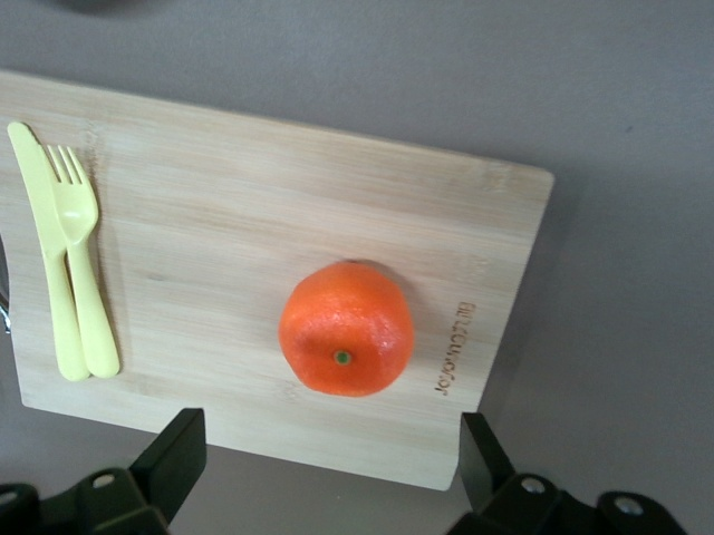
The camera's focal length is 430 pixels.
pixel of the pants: pants not visible
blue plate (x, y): blue plate not visible
